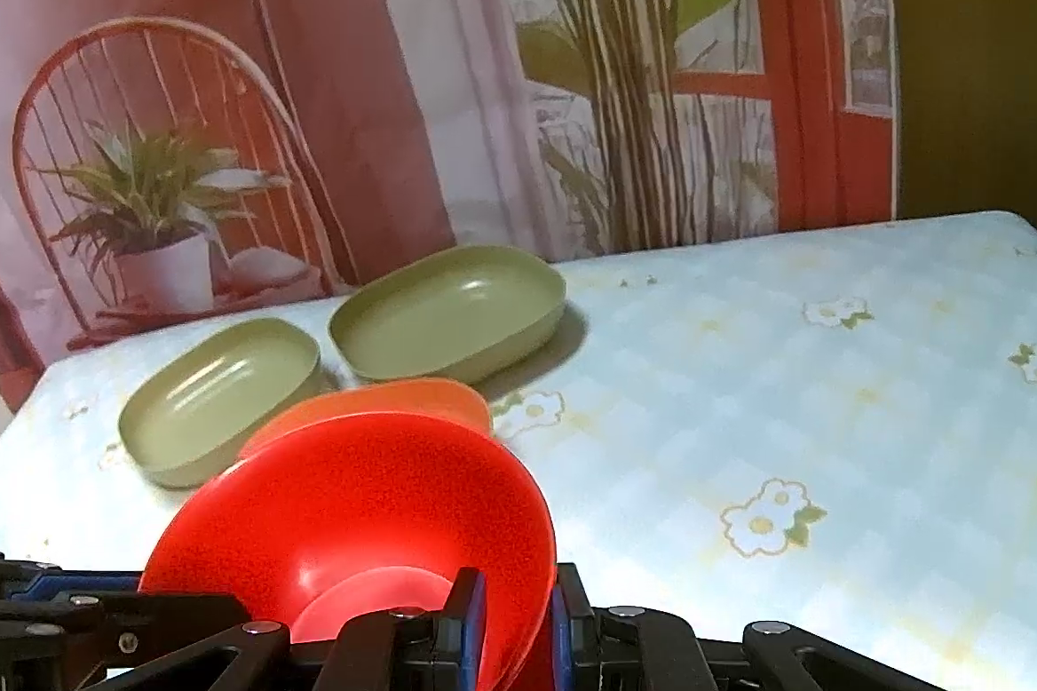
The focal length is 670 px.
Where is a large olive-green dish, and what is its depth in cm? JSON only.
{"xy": [464, 312], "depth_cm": 44.9}
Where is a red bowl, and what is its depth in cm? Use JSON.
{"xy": [351, 516], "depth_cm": 18.7}
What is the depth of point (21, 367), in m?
0.784
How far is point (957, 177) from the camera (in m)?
0.450
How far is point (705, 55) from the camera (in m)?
0.428
